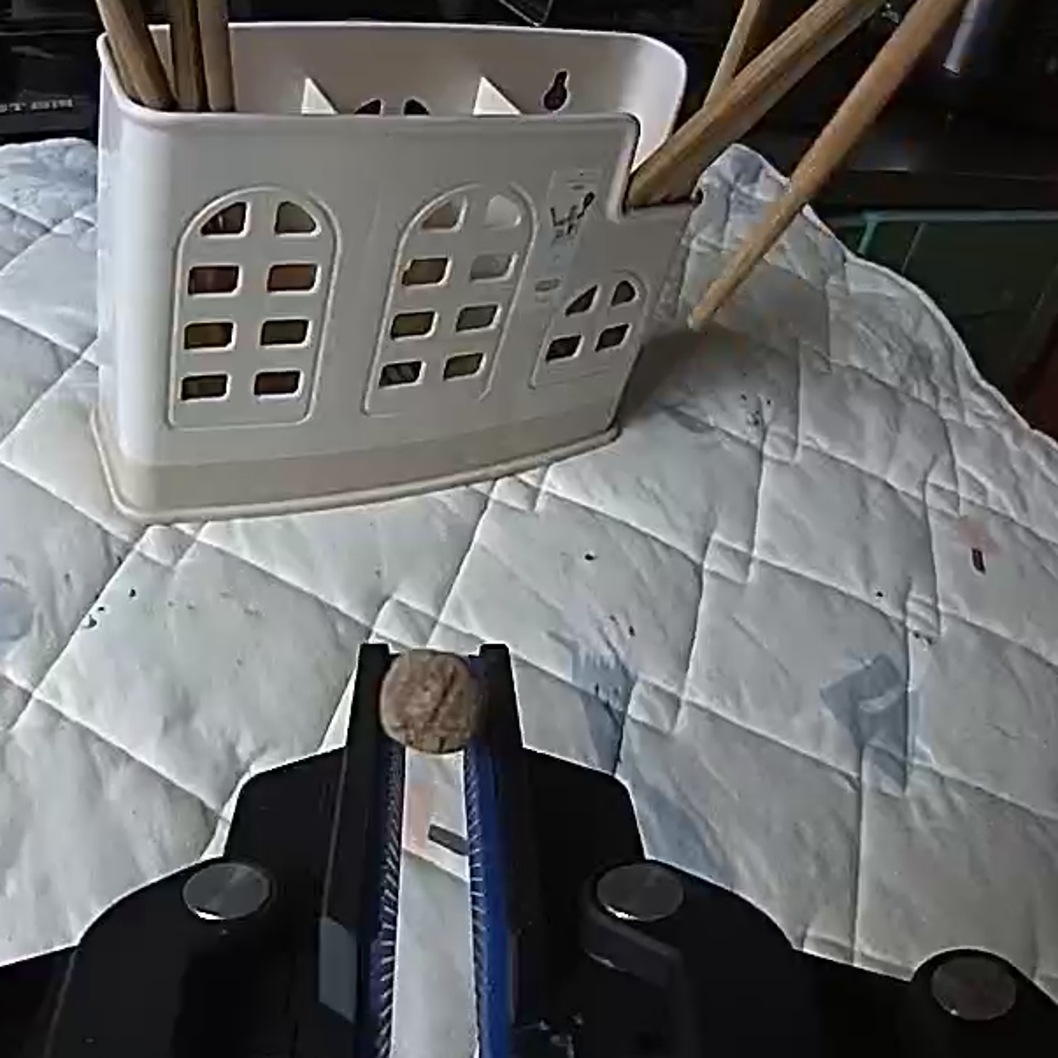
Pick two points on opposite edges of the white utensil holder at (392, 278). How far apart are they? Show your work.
Physical span: about 15.8 cm
Edge pixels: (393, 23), (393, 495)
Apparent span = 495 - 23 = 472 px
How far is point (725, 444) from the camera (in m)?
0.432
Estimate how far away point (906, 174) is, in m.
0.813
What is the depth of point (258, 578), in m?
0.331
